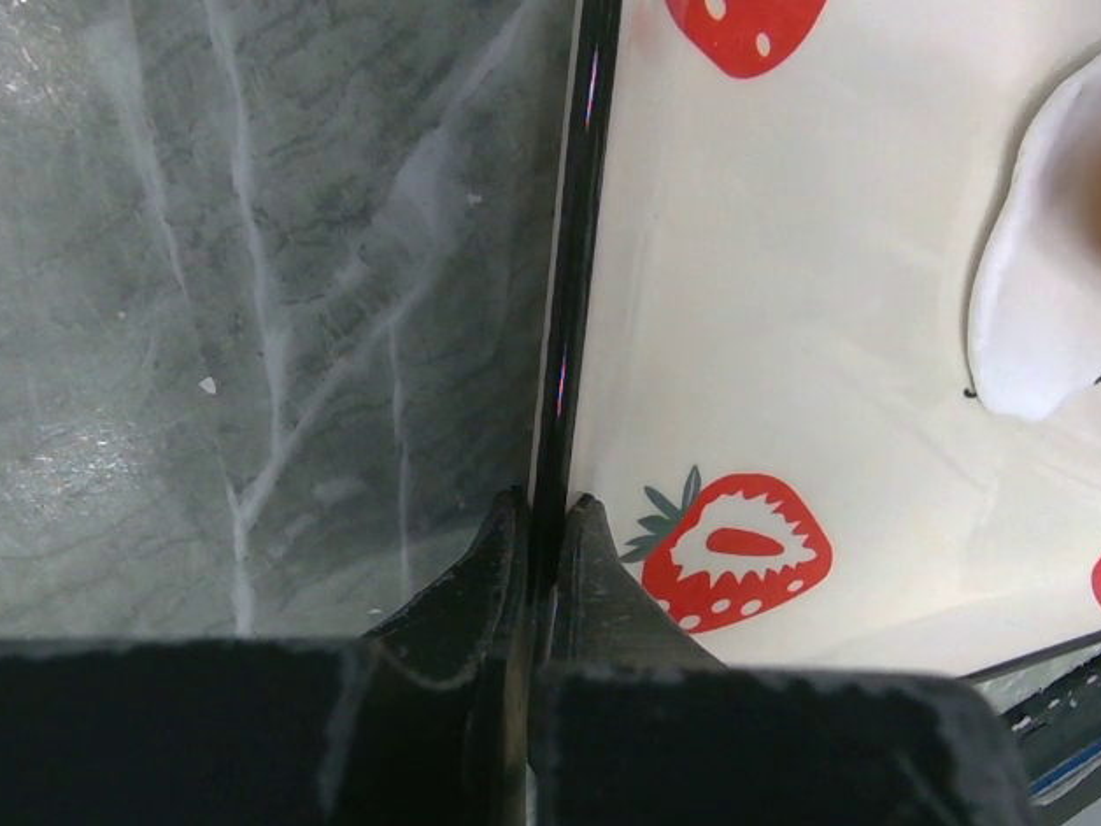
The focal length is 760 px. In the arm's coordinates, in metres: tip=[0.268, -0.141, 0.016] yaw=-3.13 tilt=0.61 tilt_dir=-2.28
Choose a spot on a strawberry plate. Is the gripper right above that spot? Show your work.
Strawberry plate: pixel (861, 525)
Spot straight below the gripper: (543, 495)
Gap right in the picture ≈ 0.090 m
Gap up in the picture ≈ -0.029 m
Picture right, in the arm's axes = (cos(yaw), sin(yaw)) = (cos(-3.13), sin(-3.13)) = (-1.000, -0.012)
Picture up, in the arm's axes = (-sin(yaw), cos(yaw)) = (0.012, -1.000)
Move = gap right * picture right + gap up * picture up = 0.090 * (-1.000, -0.012) + (-0.029) * (0.012, -1.000) = (-0.090, 0.028) m
Target = tip + move = (0.268, -0.141) + (-0.090, 0.028) = (0.178, -0.113) m
Length of the move = sqrt((-0.090)^2 + 0.028^2) = 0.094 m
Lined up (within 0.02 m)? 0.094 >= 0.02, so no
